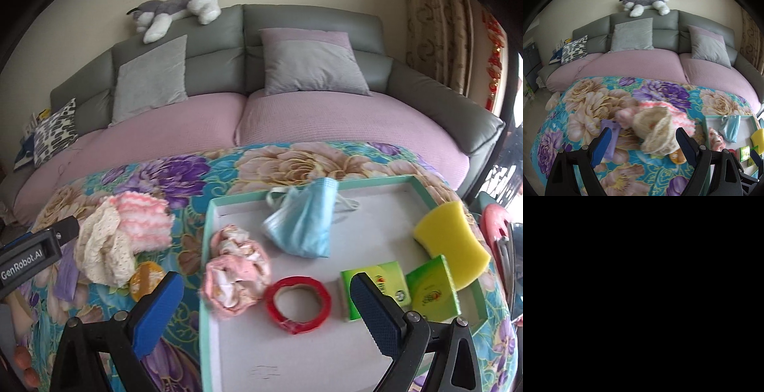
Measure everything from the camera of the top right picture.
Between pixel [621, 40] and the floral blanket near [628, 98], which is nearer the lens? The floral blanket near [628, 98]
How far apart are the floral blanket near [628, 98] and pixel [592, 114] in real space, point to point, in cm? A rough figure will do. About 13 cm
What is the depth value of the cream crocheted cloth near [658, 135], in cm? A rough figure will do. About 15 cm
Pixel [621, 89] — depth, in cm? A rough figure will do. About 34 cm
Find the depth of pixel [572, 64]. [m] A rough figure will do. About 0.68 m
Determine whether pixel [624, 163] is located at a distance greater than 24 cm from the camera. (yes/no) No
